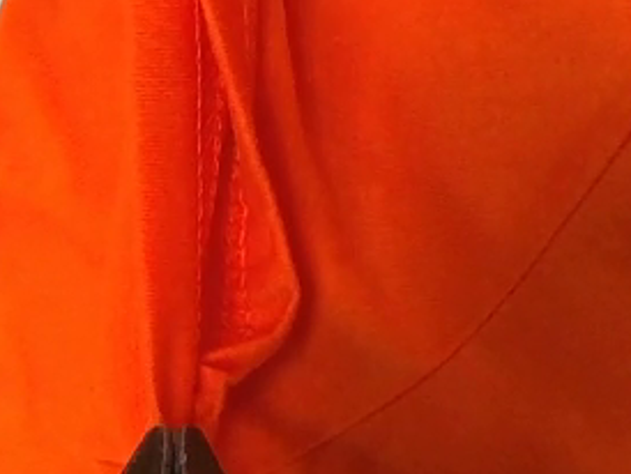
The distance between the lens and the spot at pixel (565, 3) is 6.2 inches.
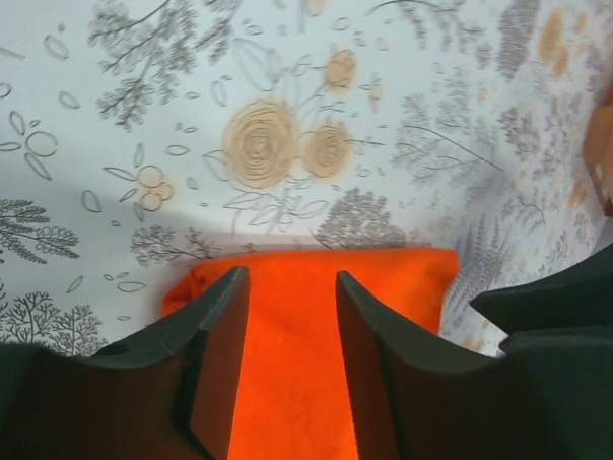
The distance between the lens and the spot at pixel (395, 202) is 10.2 inches.
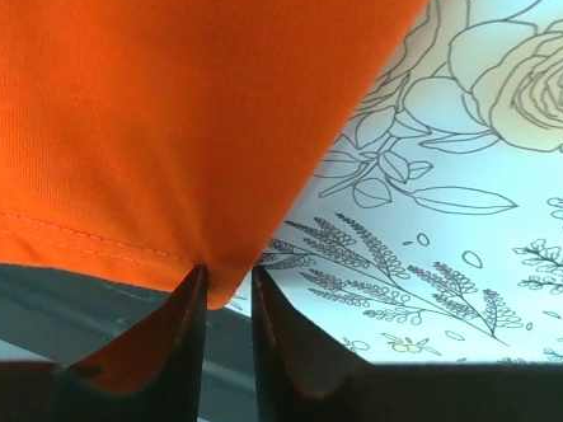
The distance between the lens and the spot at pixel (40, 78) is 3.8 inches.
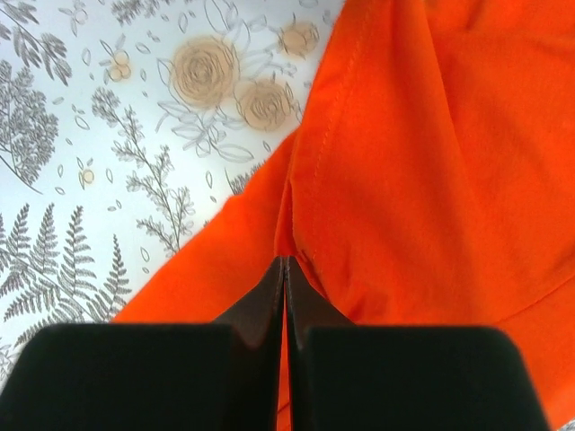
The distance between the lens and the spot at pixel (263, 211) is 7.2 inches.
